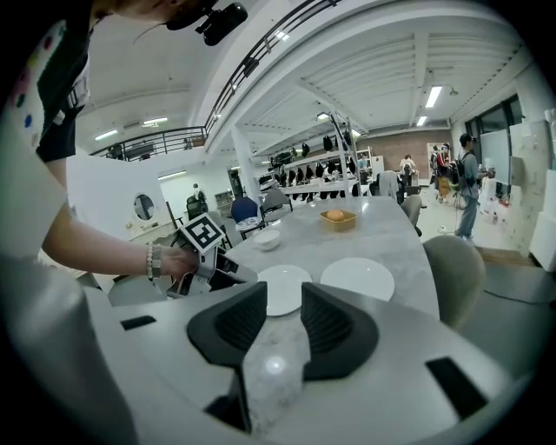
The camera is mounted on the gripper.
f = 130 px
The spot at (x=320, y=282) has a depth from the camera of 0.3 metres.
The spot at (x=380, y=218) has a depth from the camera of 0.5 metres.
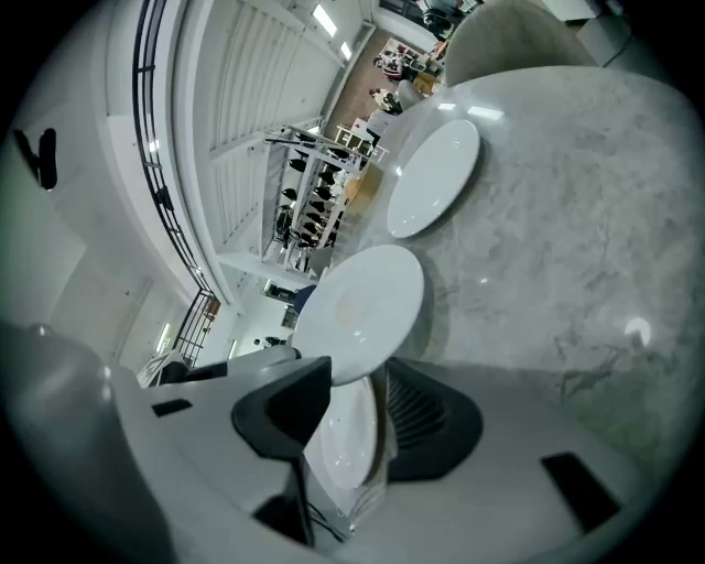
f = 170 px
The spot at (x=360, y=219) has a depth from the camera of 0.5 metres.
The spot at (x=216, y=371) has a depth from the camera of 0.1 metres.
